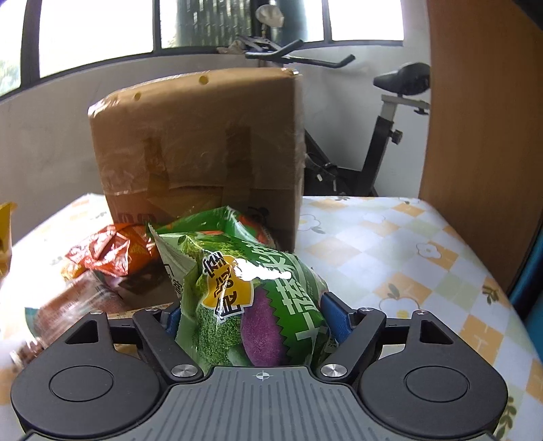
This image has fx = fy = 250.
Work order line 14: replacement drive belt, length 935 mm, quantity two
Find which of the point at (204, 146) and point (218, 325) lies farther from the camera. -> point at (204, 146)
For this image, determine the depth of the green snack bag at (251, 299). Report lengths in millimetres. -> 90
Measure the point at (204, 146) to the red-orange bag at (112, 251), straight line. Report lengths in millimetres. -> 156
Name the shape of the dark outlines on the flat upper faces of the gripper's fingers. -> They are oval.
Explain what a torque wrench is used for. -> A torque wrench is used to tighten a fastener to a specific torque.
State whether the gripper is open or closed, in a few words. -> Partly open, around a packet
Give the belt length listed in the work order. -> The belt length listed is 935 mm.
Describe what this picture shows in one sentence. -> A black two-fingered gripper is at a shiny green and red packet on a patterned surface, with more packets and a large brown box-like object behind it.
